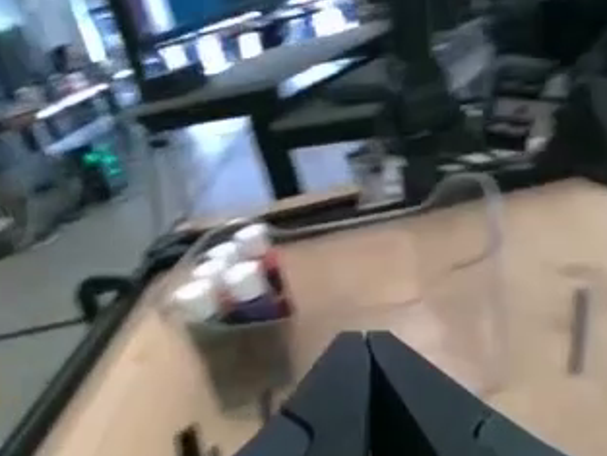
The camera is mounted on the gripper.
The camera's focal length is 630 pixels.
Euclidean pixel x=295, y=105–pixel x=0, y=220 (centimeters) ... 389.7
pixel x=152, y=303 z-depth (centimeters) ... 74.1
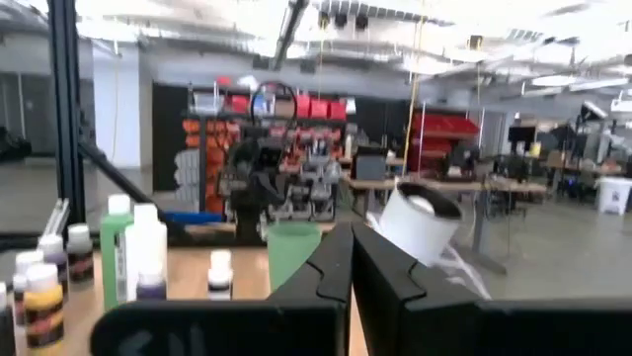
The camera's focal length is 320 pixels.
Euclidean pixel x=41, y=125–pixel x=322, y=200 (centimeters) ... 399.4
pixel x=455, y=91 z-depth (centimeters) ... 496.2
